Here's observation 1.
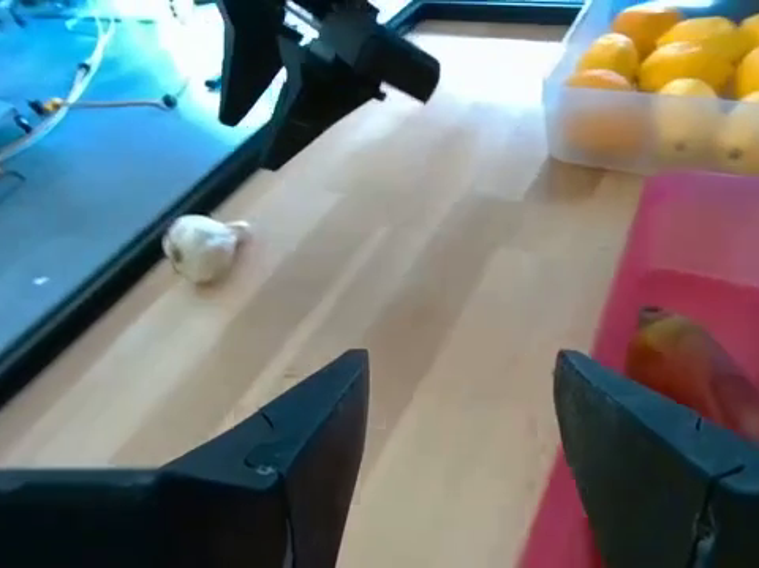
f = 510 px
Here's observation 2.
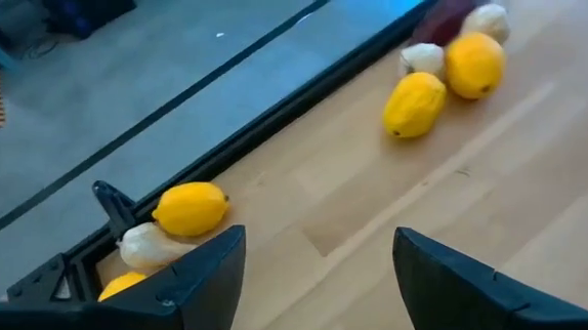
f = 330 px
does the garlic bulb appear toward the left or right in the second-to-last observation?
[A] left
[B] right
A
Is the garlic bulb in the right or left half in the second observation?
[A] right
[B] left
A
